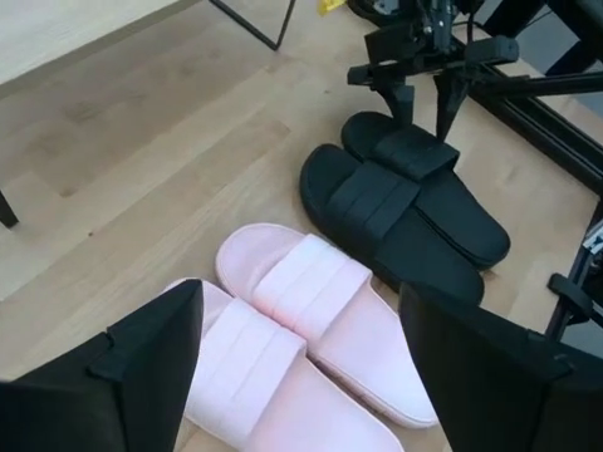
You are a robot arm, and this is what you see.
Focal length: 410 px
depth at the outer black slide located at (x=436, y=207): 47.8cm.
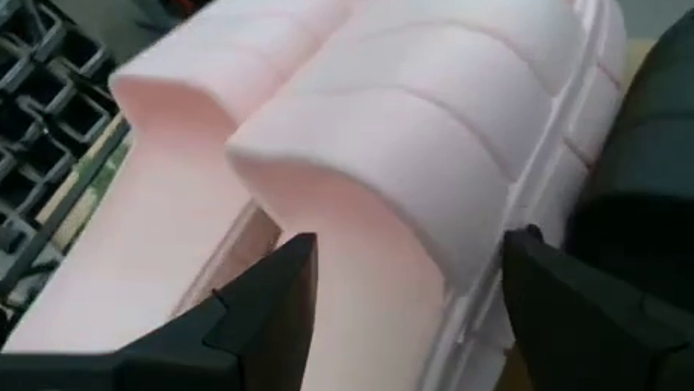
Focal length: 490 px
depth at the spot at pixel (x=144, y=138): 22.1cm.
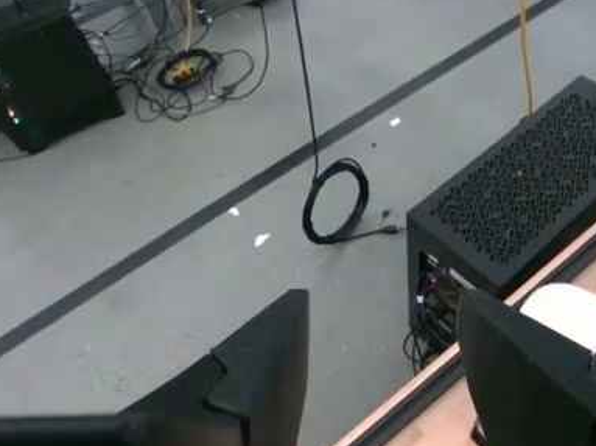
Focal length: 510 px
depth at the black perforated box located at (x=542, y=177): 98.4cm.
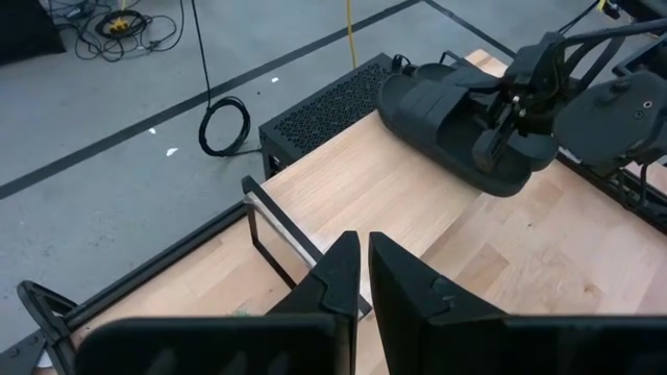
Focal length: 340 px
depth at the black slide located at (x=450, y=113): 42.8cm.
